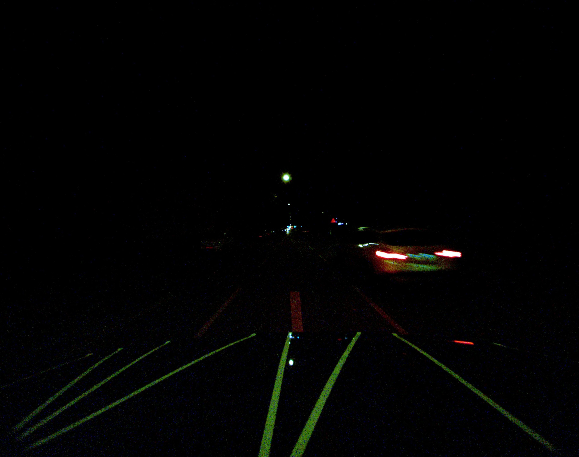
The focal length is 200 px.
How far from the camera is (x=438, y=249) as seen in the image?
3.63 meters

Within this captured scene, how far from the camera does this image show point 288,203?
54.6m

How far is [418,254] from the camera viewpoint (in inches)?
133

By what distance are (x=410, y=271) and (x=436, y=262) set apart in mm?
395

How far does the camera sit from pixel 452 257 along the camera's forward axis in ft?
10.8

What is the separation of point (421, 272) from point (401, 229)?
33.9ft

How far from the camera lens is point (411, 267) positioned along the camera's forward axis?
11.1ft

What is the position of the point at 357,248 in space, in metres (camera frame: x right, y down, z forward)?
(1.90, 0.50, 5.77)

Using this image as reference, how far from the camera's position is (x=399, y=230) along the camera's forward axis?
12617mm

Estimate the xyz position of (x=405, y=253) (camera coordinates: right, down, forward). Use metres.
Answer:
(2.00, 0.39, 3.54)

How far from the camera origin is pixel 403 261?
3.46 m

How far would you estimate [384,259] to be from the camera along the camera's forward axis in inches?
160

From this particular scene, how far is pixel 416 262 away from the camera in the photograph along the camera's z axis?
3.29 metres

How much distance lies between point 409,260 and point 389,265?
476 millimetres

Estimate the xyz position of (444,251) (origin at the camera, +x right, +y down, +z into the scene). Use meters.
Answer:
(2.73, 0.36, 3.61)
